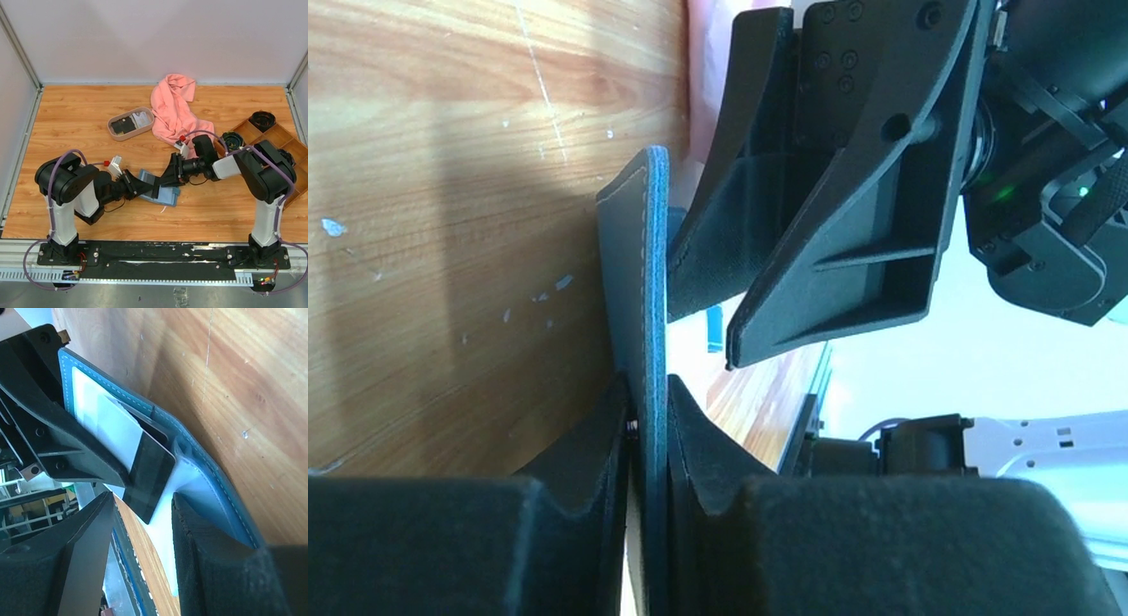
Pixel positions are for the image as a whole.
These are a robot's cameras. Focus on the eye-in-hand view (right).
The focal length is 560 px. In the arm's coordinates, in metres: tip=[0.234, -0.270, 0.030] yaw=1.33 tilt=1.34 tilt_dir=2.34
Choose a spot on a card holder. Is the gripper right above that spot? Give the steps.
Card holder: at (655, 244)
Going straight down, the gripper lands at: (571, 380)
Error right in the picture ≈ -0.053 m, ignoring height (the point only appears right of the landing spot because of the viewpoint)
Error up in the picture ≈ 0.025 m
Picture right, in the arm's axes = (cos(yaw), sin(yaw)) = (cos(1.33), sin(1.33)) = (0.238, 0.971)
Picture up, in the arm's axes = (-sin(yaw), cos(yaw)) = (-0.971, 0.238)
Move = error right × picture right + error up × picture up = -0.053 × (0.238, 0.971) + 0.025 × (-0.971, 0.238) = (-0.037, -0.046) m
Goal = tip + move = (0.234, -0.270) + (-0.037, -0.046) = (0.197, -0.316) m
Distance to move = √((-0.037)² + (-0.046)²) = 0.059 m
Lined up (within 0.02 m)? 0.059 ≥ 0.02, so no
